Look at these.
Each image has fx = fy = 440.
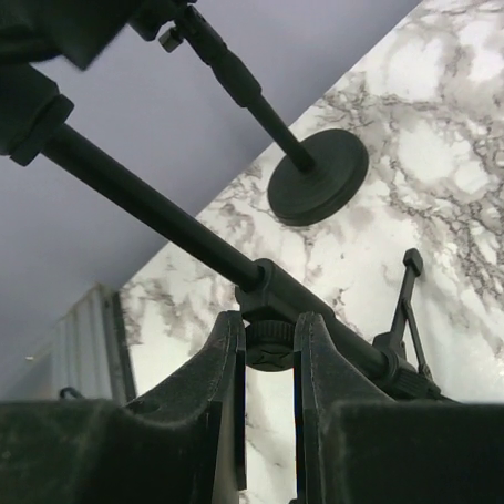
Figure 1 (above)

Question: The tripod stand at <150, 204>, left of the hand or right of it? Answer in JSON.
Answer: {"answer": "left"}

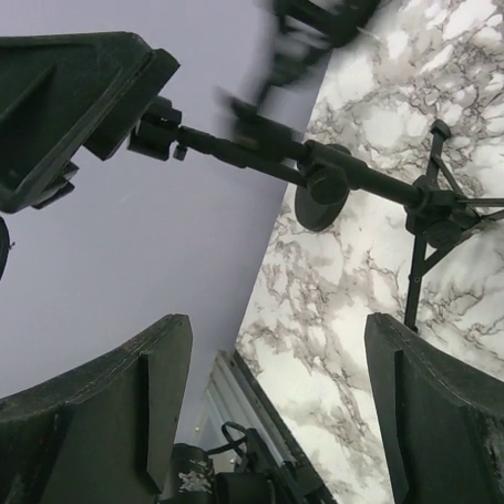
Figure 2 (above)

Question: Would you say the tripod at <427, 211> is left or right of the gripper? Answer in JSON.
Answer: {"answer": "right"}

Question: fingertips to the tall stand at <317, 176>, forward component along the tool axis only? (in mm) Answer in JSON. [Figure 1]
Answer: {"answer_mm": 245}

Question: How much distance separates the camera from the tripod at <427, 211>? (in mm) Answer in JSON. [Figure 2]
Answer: {"answer_mm": 278}

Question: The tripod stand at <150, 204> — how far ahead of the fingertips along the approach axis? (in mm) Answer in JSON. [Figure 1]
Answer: {"answer_mm": 17}

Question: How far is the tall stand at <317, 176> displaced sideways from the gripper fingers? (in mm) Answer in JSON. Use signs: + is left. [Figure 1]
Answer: {"left_mm": -28}

